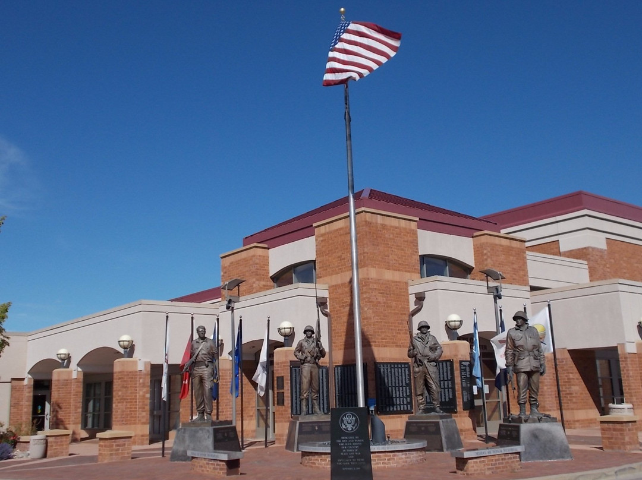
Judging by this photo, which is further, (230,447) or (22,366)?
(22,366)

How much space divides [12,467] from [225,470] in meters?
6.69

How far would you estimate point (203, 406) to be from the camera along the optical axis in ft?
54.7

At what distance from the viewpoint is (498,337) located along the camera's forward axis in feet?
59.9

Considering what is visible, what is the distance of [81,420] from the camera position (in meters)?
31.9

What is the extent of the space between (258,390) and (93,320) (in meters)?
9.73

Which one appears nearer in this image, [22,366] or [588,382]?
[588,382]

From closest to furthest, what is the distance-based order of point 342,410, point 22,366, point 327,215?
1. point 342,410
2. point 327,215
3. point 22,366

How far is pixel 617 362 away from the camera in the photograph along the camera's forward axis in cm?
2589

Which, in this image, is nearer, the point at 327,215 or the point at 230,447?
the point at 230,447

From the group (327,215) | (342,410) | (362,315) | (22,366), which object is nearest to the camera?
(342,410)

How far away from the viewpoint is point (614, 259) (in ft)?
101

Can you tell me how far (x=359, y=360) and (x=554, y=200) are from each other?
1987cm

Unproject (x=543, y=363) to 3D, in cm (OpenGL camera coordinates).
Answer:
(490, -271, -1502)

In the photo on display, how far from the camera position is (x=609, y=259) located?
30.4 metres

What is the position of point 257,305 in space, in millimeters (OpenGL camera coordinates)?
(-2203, -2264, -23531)

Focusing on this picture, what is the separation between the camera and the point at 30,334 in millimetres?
31109

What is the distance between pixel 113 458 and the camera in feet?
56.0

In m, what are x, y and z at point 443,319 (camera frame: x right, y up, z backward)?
(3.87, -2.52, -21.55)

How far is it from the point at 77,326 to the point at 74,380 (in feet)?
6.88

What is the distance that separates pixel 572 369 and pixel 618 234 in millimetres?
10057

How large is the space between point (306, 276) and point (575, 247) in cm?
1276

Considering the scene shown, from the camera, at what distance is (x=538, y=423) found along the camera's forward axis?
14406mm
